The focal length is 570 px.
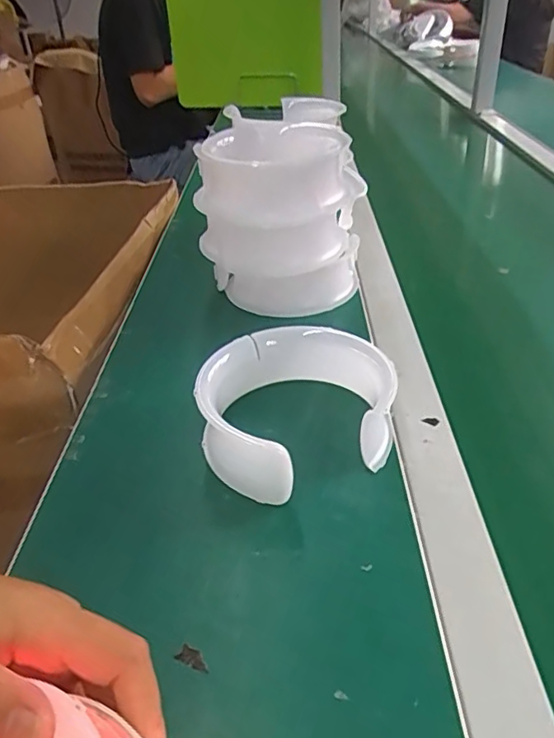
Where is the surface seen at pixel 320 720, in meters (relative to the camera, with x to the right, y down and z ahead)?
(0.020, 0.165, 0.267)

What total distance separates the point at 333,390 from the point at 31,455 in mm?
314

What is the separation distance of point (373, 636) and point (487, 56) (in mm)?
1567

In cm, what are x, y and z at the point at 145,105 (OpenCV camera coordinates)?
(-42.7, -85.6, 185.1)

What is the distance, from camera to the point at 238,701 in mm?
275

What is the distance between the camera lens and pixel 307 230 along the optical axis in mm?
529

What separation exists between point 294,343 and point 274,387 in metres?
0.043

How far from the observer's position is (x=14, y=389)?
0.545 m

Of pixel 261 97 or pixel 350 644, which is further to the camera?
pixel 261 97

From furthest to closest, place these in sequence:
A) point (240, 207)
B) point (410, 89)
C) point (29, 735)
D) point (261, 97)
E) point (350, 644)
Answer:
point (410, 89) > point (261, 97) > point (240, 207) > point (350, 644) > point (29, 735)

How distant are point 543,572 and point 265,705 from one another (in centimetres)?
17.8

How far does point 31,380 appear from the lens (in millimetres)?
543

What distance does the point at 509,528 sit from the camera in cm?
36.3

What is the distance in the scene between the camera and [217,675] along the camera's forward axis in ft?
0.937

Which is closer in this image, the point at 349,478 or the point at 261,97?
the point at 349,478

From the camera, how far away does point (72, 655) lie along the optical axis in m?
0.217

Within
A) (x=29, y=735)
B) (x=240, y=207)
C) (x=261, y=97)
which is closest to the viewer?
(x=29, y=735)

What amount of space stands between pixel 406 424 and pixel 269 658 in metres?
0.200

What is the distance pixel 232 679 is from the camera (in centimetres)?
28.5

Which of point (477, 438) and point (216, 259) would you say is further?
point (216, 259)

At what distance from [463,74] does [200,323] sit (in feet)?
5.901

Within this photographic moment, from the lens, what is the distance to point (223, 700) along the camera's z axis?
0.903 ft

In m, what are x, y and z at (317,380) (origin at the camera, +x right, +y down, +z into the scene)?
(0.034, 0.010, 0.479)
